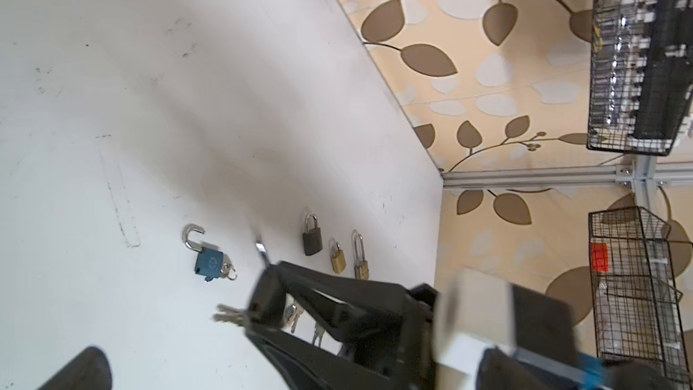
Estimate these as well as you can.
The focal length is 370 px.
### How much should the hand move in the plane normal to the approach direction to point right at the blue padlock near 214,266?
Move 7.6 cm left and 16.1 cm down.

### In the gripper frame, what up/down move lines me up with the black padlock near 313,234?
It's 21.9 cm down in the gripper's frame.

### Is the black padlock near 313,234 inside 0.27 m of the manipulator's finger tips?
Nope.

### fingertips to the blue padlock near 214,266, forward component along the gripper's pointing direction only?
21.7 cm more.

